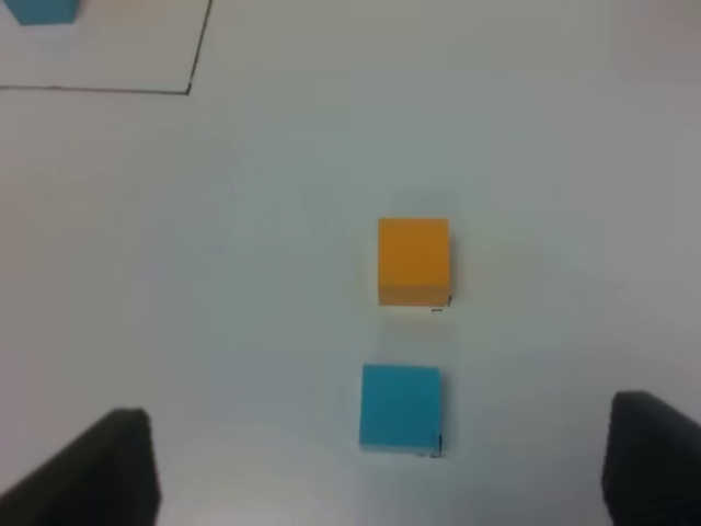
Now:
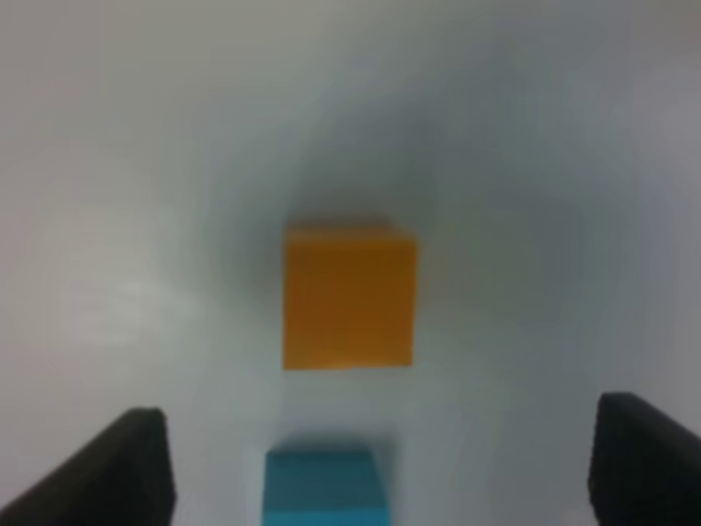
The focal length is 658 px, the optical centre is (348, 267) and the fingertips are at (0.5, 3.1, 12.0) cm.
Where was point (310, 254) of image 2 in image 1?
[390, 220]
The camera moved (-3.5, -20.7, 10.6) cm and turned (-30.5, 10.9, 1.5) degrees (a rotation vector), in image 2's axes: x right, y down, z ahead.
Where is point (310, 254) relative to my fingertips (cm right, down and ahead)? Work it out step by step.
Same point in image 1: (390, 220)
Lens distortion: small
Without the rotation = (390, 220) rotated by (30.5, -10.9, -1.5) degrees = (250, -189)
Parallax in y = -189 − 254 = -443 px
Pixels from centre = -189 − 267 = -456 px
Depth = (focal length × move down − pixels from centre × move ahead) ÷ parallax = (658 × (-20.7) − (-456) × 10.6) ÷ (-443) = (-13620.6 − (-4833.6)) ÷ (-443) = -8787 ÷ (-443) = 19.8 cm
Right of the camera = (x − centre x) × depth ÷ focal length = (310 − 348) × 19.8 ÷ 658 = -1.1 cm
Down from the camera = (y − centre y) × depth ÷ focal length = (254 − 267) × 19.8 ÷ 658 = -0.4 cm
Offset = (right, down, depth) − fingertips = (-1.1, -0.4, 19.8) − (0.5, 3.1, 12.0) = (-1.6, -3.5, 7.8) cm
Would closing now pinch that exact spot? no
